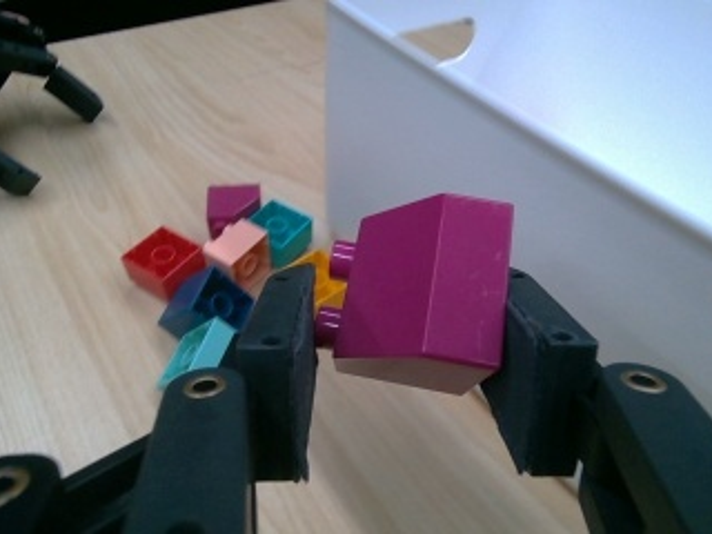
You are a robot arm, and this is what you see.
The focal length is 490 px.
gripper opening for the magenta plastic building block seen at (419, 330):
3 cm
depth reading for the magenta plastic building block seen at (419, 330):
8 cm
